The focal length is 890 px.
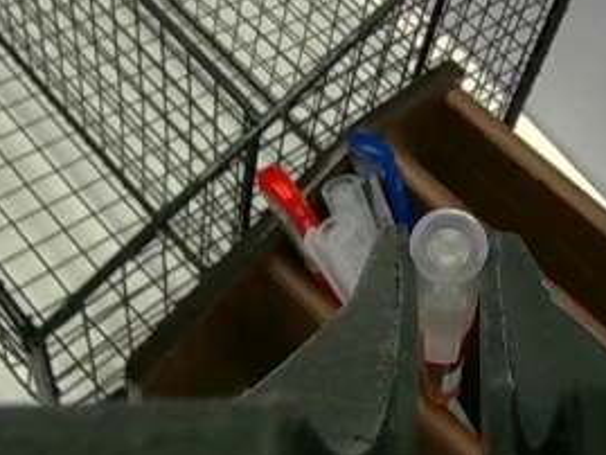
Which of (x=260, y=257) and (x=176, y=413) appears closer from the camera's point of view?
(x=176, y=413)

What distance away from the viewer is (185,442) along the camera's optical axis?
36 mm

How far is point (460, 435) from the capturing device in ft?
0.82

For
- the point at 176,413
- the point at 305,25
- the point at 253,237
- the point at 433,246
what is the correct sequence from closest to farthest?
the point at 176,413 → the point at 433,246 → the point at 253,237 → the point at 305,25

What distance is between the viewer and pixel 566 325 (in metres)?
0.10

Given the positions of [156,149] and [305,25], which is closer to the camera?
[156,149]

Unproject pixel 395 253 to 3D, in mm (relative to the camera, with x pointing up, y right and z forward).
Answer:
(-4, 14, 132)

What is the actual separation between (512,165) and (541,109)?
18.6cm

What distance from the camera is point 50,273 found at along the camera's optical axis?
15.10 inches

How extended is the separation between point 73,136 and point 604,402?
407 mm

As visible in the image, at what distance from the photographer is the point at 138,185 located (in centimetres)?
41.0

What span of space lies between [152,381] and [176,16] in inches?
10.27

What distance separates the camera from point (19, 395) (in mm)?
358

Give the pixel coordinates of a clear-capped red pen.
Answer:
(449, 253)

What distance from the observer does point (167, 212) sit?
0.817 ft

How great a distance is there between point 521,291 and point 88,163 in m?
0.33

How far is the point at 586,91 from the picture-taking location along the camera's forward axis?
416mm

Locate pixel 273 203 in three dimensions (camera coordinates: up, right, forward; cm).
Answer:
(0.7, -0.8, 25.5)
